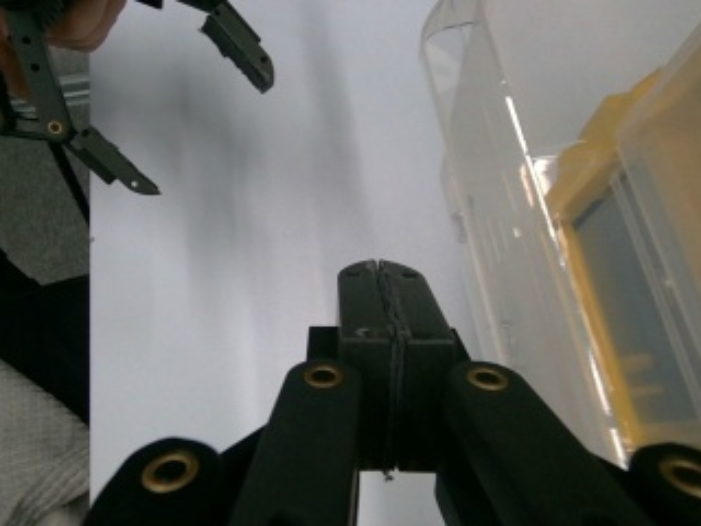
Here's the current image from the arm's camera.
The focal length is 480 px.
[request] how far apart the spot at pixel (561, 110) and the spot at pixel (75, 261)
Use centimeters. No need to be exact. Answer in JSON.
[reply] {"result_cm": 98}
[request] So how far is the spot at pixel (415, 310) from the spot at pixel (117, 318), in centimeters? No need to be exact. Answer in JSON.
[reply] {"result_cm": 25}
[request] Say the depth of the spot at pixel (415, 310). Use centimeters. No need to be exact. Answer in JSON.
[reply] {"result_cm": 10}
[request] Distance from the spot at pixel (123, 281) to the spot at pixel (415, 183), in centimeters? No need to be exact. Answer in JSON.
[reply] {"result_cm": 20}
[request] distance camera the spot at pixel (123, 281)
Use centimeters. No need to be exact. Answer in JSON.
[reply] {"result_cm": 30}
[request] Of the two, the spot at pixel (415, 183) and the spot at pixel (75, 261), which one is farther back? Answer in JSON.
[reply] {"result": "spot at pixel (75, 261)"}
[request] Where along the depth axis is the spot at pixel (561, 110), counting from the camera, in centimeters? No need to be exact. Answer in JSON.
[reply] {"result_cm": 33}
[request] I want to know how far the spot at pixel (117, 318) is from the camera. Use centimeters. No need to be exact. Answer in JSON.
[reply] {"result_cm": 29}
